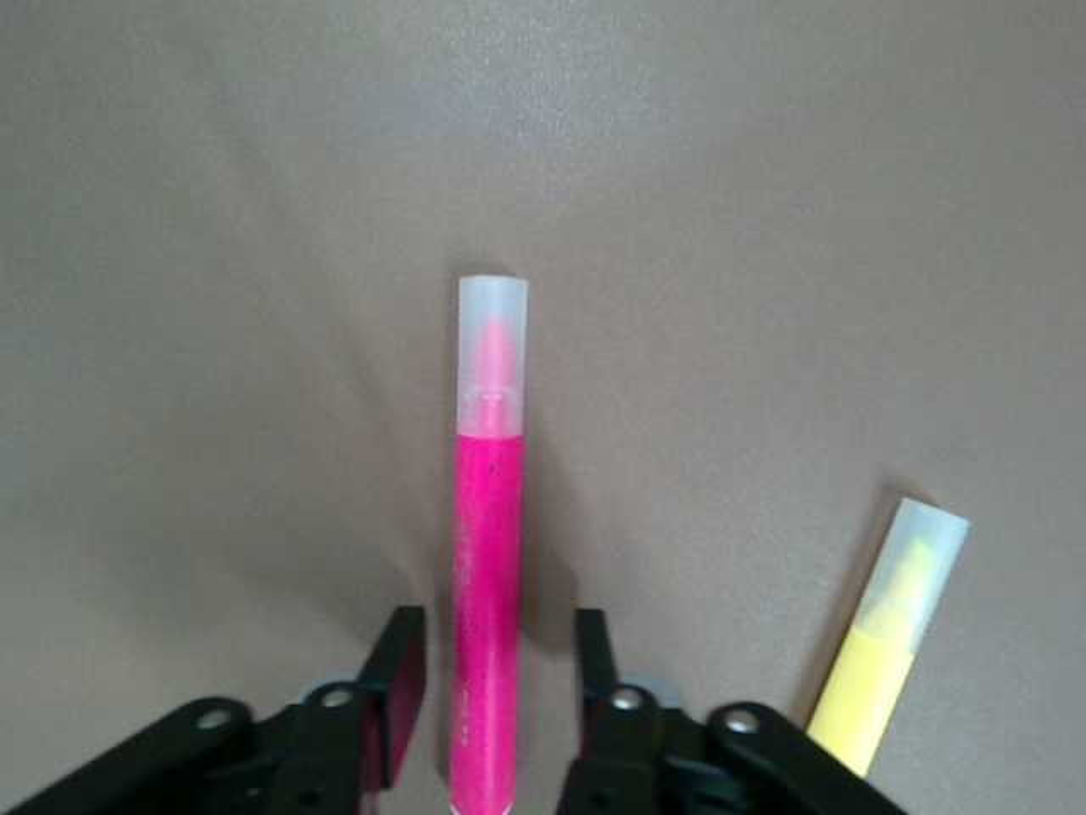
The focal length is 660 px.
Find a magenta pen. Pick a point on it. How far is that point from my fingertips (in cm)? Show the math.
Where the fingertips would meet: at (504, 649), depth ≈ 16.4 cm
Magenta pen: at (486, 578), depth ≈ 14.3 cm
Forward = object depth - fingertip depth = 14.3 - 16.4 = -2.1 cm
Right of the fingertips ≈ -0.3 cm
Down from the fingertips ≈ -2.3 cm
Distance = sqrt(forward^2 + right^2 + down^2) = sqrt((-2.1)^2 + (-0.3)^2 + (-2.3)^2) = 3.1 cm
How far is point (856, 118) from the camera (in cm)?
15.1
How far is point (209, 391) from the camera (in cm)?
15.0
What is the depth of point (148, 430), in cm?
15.0
